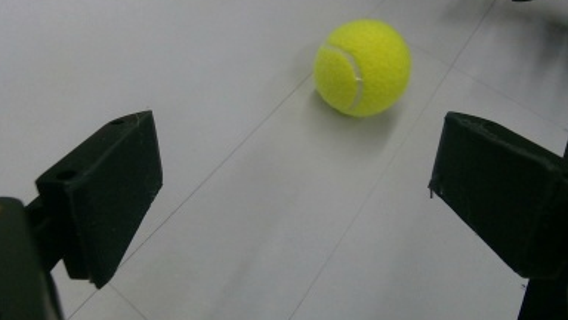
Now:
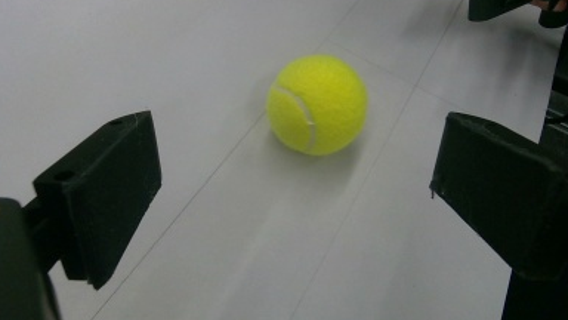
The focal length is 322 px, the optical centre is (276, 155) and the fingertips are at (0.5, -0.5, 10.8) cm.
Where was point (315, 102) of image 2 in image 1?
[364, 59]
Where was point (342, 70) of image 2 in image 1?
[391, 32]
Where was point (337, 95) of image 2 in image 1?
[387, 54]
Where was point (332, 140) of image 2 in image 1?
[377, 98]
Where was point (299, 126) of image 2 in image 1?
[347, 82]
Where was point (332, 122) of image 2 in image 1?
[379, 79]
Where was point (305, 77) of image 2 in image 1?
[356, 36]
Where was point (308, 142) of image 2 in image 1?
[354, 99]
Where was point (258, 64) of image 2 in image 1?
[301, 34]
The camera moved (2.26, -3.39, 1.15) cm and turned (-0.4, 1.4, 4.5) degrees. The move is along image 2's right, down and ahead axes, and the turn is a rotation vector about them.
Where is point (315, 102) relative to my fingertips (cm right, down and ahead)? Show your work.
In image 1: (364, 59)
Lens distortion: small
Corrected for the turn = (364, 59) rotated by (0.4, -1.4, -4.5) degrees = (348, 51)
Shift in y = 51 - 102 = -51 px
Pixels from centre = 51 - 155 = -104 px
Depth = (focal length * move down - pixels from centre * move ahead) / shift = (322 * (-3.39) - (-104) * 1.15) / (-51) = (-1091.58 - (-119.6)) / (-51) = -971.98 / (-51) = 19.1 cm
Right of the camera = (x - centre x) * depth / focal length = (315 - 276) * 19.1 / 322 = 2.3 cm
Down from the camera = (y - centre y) * depth / focal length = (102 - 155) * 19.1 / 322 = -3.1 cm
From the fingertips = (right, down, depth) - fingertips = (2.3, -3.1, 19.1) - (0.5, -0.5, 10.8) = (1.8, -2.6, 8.3) cm
Between the fingers? no
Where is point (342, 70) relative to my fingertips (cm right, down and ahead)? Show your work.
In image 1: (391, 32)
Lens distortion: small
Corrected for the turn = (391, 32) rotated by (0.4, -1.4, -4.5) degrees = (373, 22)
Shift in y = 22 - 70 = -48 px
Pixels from centre = 22 - 155 = -133 px
Depth = (focal length * move down - pixels from centre * move ahead) / shift = (322 * (-3.39) - (-133) * 1.15) / (-48) = (-1091.58 - (-152.95)) / (-48) = -938.63 / (-48) = 19.6 cm
Right of the camera = (x - centre x) * depth / focal length = (342 - 276) * 19.6 / 322 = 4.0 cm
Down from the camera = (y - centre y) * depth / focal length = (70 - 155) * 19.6 / 322 = -5.2 cm
From the fingertips = (right, down, depth) - fingertips = (4.0, -5.2, 19.6) - (0.5, -0.5, 10.8) = (3.5, -4.7, 8.8) cm
Between the fingers? no
